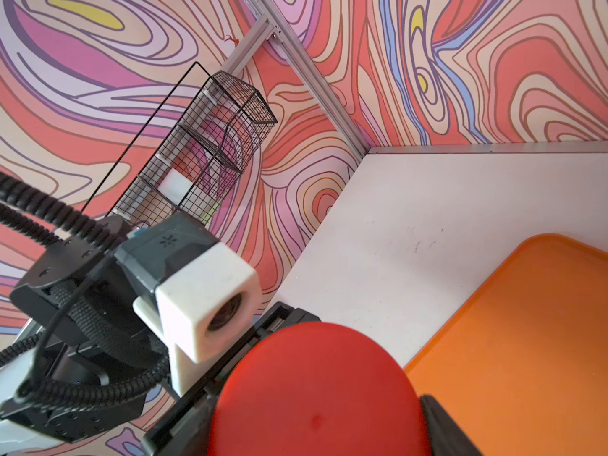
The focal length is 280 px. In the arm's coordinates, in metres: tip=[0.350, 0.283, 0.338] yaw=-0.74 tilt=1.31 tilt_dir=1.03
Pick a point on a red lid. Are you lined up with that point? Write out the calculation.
Red lid: pixel (317, 433)
Where the gripper would land if lowered straight down: (324, 412)
Error right in the image ≈ 0.010 m, after correcting for the viewing angle (in raw pixels, the point is left of the landing spot)
Error up in the image ≈ -0.011 m
Image right, in the arm's axes = (cos(yaw), sin(yaw)) = (cos(-0.74), sin(-0.74)) = (0.738, -0.674)
Image up, in the arm's axes = (-sin(yaw), cos(yaw)) = (0.674, 0.738)
Move = error right · image right + error up · image up = 0.010 · (0.738, -0.674) + (-0.011) · (0.674, 0.738) = (0.000, -0.015) m
Goal = tip + move = (0.350, 0.283) + (0.000, -0.015) = (0.350, 0.268) m
Distance to move = √(0.000² + (-0.015)²) = 0.015 m
Lined up (within 0.02 m)? 0.015 < 0.02, so yes
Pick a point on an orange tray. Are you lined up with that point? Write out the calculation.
Orange tray: pixel (580, 368)
Where the gripper would land if lowered straight down: (324, 412)
Error right in the image ≈ 0.112 m
Error up in the image ≈ 0.101 m
Image right, in the arm's axes = (cos(yaw), sin(yaw)) = (cos(-0.74), sin(-0.74)) = (0.738, -0.674)
Image up, in the arm's axes = (-sin(yaw), cos(yaw)) = (0.674, 0.738)
Move = error right · image right + error up · image up = 0.112 · (0.738, -0.674) + 0.101 · (0.674, 0.738) = (0.151, -0.001) m
Goal = tip + move = (0.350, 0.283) + (0.151, -0.001) = (0.501, 0.282) m
Distance to move = √(0.151² + (-0.001)²) = 0.151 m
Lined up (within 0.02 m)? 0.151 ≥ 0.02, so no
